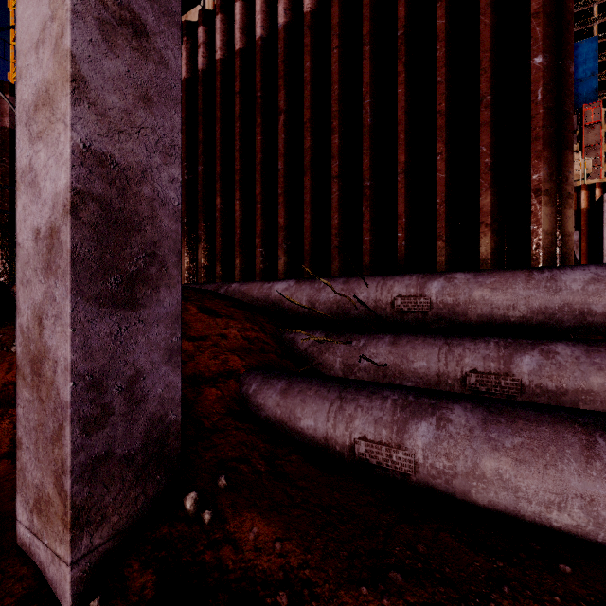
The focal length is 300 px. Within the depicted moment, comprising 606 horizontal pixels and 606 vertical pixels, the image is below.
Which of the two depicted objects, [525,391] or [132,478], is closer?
[132,478]

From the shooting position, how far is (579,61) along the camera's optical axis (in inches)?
2456

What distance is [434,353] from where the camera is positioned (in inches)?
111

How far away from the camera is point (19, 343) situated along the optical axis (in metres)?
1.65

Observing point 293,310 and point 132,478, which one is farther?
point 293,310

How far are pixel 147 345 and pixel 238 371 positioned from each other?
4.17 feet

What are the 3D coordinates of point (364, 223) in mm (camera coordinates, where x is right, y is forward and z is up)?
(900, 4465, 1165)

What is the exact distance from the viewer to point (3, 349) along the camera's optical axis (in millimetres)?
3240

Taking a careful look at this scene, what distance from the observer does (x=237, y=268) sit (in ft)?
18.7

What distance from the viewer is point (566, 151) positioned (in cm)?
351

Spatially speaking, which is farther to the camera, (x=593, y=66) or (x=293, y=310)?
(x=593, y=66)

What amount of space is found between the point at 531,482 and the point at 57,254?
2648 mm

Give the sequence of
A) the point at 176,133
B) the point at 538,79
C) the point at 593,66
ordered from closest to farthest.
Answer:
the point at 176,133
the point at 538,79
the point at 593,66

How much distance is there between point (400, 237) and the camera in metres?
4.20

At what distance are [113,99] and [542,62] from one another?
4459 millimetres

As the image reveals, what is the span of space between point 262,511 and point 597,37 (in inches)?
3944

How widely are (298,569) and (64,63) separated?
8.59ft

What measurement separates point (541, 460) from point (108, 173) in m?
2.68

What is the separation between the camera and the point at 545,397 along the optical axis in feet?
7.81

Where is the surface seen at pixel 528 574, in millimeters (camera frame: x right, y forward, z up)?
(1167, 1566, -1402)

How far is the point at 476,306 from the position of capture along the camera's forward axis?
3119 millimetres

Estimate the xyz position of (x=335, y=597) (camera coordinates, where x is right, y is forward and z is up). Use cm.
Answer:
(15, 138, -134)

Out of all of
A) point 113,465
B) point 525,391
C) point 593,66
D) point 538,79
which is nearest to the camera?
point 113,465
